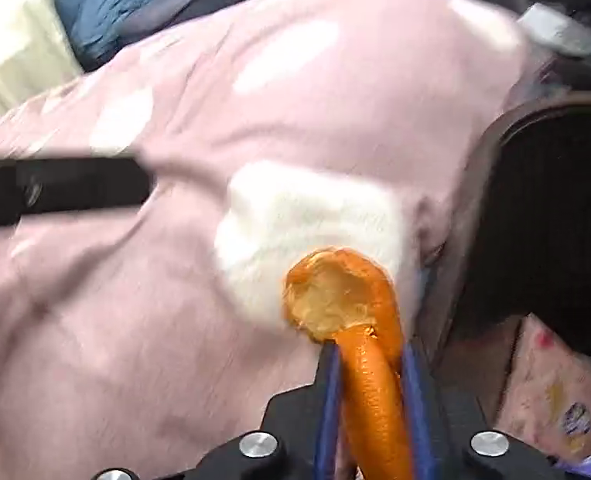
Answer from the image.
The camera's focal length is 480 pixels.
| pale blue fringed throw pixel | Not in this picture |
| the point at (385, 177) camera range | 0.22 m |
| estimated depth of the point at (309, 81) | 0.24 m |
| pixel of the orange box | No orange box in view |
| pink polka-dot blanket position in the image | (116, 279) |
